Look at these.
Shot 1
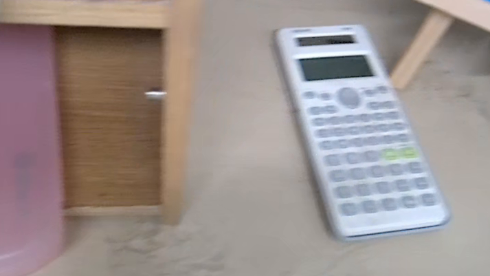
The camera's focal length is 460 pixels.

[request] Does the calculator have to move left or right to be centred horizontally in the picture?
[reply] left
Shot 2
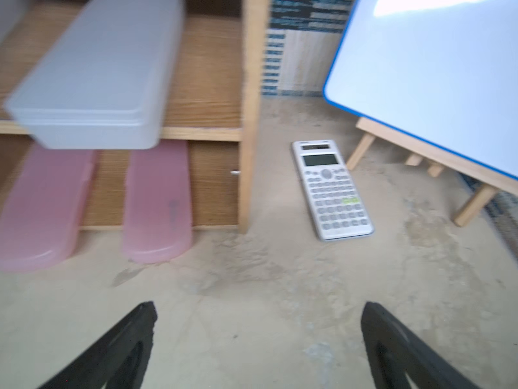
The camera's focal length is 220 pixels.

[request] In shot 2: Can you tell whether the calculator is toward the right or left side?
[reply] right
